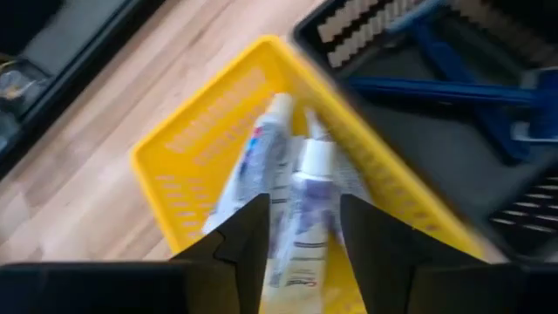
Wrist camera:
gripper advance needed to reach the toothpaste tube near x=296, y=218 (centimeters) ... 3.2
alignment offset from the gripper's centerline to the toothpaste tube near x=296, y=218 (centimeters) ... left: 0.3, down: 2.4
